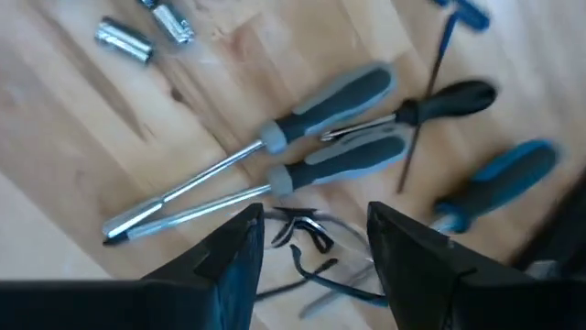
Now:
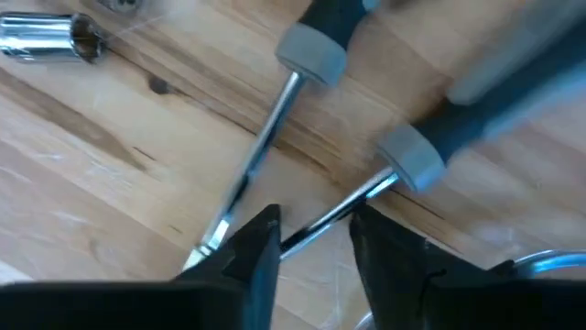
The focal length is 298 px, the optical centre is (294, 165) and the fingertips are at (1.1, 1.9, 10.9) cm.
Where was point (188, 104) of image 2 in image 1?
[190, 114]
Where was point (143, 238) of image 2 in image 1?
[122, 181]
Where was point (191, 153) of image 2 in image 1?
[180, 142]
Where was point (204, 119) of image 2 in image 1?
[196, 126]
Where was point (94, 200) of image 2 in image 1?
[97, 145]
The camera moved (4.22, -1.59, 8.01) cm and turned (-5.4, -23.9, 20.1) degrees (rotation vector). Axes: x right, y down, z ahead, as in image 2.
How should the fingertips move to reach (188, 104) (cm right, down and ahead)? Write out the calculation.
Same point in image 1: (190, 114)
Lens distortion: small
Corrected for the turn = (190, 114) rotated by (5.4, 23.9, -20.1) degrees = (300, 105)
Shift in x = 300 − 188 = 112 px
Pixels from centre = 300 − 294 = 6 px
Depth = (focal length × move right − pixels from centre × move ahead) ÷ shift = (298 × 4.22 − 6 × 8.01) ÷ 112 = (1257.56 − 48.06) ÷ 112 = 1209.5 ÷ 112 = 10.8 cm
Right of the camera = (x − centre x) × depth ÷ focal length = (188 − 294) × 10.8 ÷ 298 = -3.8 cm
Down from the camera = (y − centre y) × depth ÷ focal length = (104 − 165) × 10.8 ÷ 298 = -2.2 cm
From the fingertips = (right, down, depth) − fingertips = (-3.8, -2.2, 10.8) − (1.1, 1.9, 10.9) = (-4.9, -4.1, -0.1) cm
Between the fingers? no
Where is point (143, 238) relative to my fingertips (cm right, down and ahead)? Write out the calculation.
Same point in image 1: (122, 181)
Lens distortion: small
Corrected for the turn = (122, 181) rotated by (5.4, 23.9, -20.1) degrees = (269, 183)
Shift in x = 269 − 143 = 126 px
Pixels from centre = 269 − 294 = -25 px
Depth = (focal length × move right − pixels from centre × move ahead) ÷ shift = (298 × 4.22 − (-25) × 8.01) ÷ 126 = (1257.56 − (-200.25)) ÷ 126 = 1457.81 ÷ 126 = 11.6 cm
Right of the camera = (x − centre x) × depth ÷ focal length = (143 − 294) × 11.6 ÷ 298 = -5.9 cm
Down from the camera = (y − centre y) × depth ÷ focal length = (238 − 165) × 11.6 ÷ 298 = 2.8 cm
From the fingertips = (right, down, depth) − fingertips = (-5.9, 2.8, 11.6) − (1.1, 1.9, 10.9) = (-7.0, 0.9, 0.7) cm
Between the fingers? no
